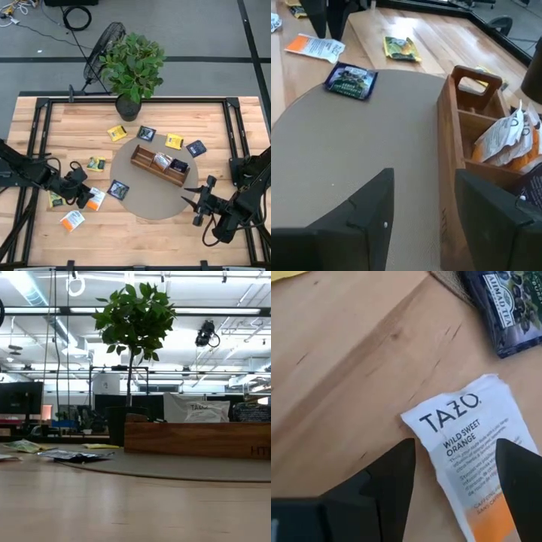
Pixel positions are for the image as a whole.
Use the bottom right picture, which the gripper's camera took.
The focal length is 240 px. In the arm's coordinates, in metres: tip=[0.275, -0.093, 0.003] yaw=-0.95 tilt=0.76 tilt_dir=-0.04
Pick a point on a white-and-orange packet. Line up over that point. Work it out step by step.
White-and-orange packet: at (481, 462)
Going straight down, the gripper lands at: (449, 451)
Error right in the image ≈ 0.020 m
Error up in the image ≈ -0.005 m
Image right, in the arm's axes = (cos(yaw), sin(yaw)) = (cos(-0.95), sin(-0.95)) = (0.582, -0.813)
Image up, in the arm's axes = (-sin(yaw), cos(yaw)) = (0.813, 0.582)
Move = error right · image right + error up · image up = 0.020 · (0.582, -0.813) + (-0.005) · (0.813, 0.582) = (0.008, -0.019) m
Target = tip + move = (0.275, -0.093) + (0.008, -0.019) = (0.283, -0.112) m
Distance to move = √(0.008² + (-0.019)²) = 0.021 m
Lined up already (within 0.02 m)? 0.021 ≥ 0.02, so no
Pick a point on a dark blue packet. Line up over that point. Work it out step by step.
Dark blue packet: at (518, 309)
Going straight down, the gripper lands at: (449, 451)
Error right in the image ≈ 0.044 m
Error up in the image ≈ 0.086 m
Image right, in the arm's axes = (cos(yaw), sin(yaw)) = (cos(-0.95), sin(-0.95)) = (0.582, -0.813)
Image up, in the arm's axes = (-sin(yaw), cos(yaw)) = (0.813, 0.582)
Move = error right · image right + error up · image up = 0.044 · (0.582, -0.813) + 0.086 · (0.813, 0.582) = (0.096, 0.014) m
Target = tip + move = (0.275, -0.093) + (0.096, 0.014) = (0.371, -0.079) m
Distance to move = √(0.096² + 0.014²) = 0.097 m
Lined up already (within 0.02 m)? 0.097 ≥ 0.02, so no
